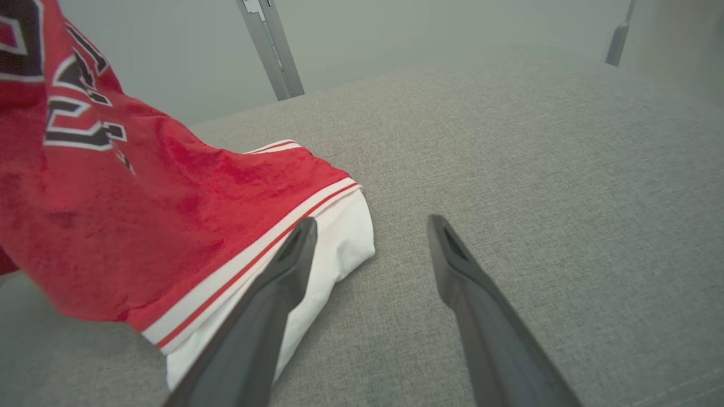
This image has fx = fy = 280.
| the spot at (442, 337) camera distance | 0.151 m |
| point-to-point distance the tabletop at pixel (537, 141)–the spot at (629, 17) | 0.899 m |
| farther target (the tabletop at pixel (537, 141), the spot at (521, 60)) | the spot at (521, 60) |
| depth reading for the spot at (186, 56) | 0.640 m |
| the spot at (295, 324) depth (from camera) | 0.152 m |
